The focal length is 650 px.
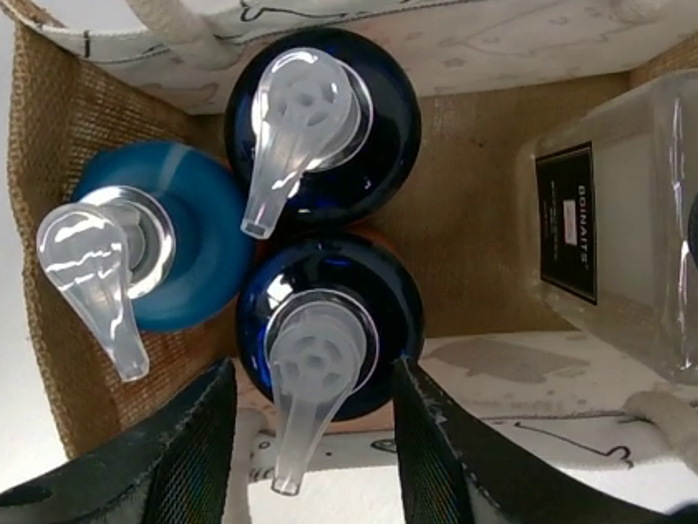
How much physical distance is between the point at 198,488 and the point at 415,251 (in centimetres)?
22.8

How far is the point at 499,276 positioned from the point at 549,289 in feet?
0.173

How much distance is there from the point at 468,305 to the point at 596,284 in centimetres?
11.5

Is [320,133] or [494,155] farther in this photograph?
[494,155]

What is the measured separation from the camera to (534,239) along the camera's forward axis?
287 mm

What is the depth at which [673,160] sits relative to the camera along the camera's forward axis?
0.499 feet

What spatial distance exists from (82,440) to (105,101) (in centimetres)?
10.4

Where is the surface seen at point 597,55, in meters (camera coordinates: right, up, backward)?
(0.092, 0.076, -0.244)

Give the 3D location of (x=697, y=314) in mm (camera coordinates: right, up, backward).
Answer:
(80, -12, -151)

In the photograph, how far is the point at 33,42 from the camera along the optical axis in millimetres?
162

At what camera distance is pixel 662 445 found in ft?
0.543

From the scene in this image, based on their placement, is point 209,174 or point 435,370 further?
point 435,370

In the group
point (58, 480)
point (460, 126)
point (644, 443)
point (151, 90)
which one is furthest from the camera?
point (460, 126)

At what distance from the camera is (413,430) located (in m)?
0.108

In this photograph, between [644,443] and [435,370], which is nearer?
[644,443]

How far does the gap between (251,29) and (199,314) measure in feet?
0.256

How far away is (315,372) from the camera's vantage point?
0.139m

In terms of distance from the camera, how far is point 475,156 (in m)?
0.309

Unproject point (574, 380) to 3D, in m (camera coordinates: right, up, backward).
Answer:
(0.076, -0.040, -0.219)

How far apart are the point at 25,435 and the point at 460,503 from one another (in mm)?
325

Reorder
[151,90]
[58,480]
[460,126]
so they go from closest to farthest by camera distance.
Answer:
[58,480], [151,90], [460,126]

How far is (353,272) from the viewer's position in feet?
0.573

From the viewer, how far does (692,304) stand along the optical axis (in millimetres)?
151
